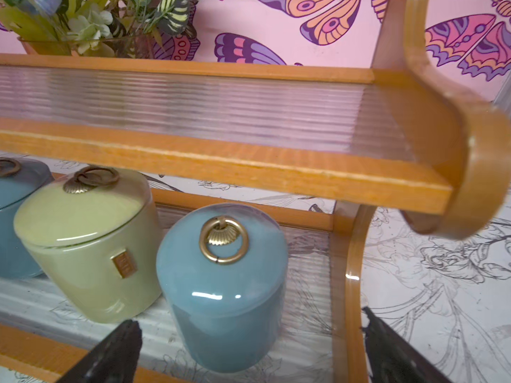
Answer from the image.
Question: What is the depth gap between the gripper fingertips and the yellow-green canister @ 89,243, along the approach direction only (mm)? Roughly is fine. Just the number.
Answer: 53

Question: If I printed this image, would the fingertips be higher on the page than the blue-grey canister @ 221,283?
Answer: no

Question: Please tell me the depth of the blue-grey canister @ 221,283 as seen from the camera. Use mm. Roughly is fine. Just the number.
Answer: 120

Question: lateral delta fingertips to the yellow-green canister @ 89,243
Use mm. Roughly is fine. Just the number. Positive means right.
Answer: -97

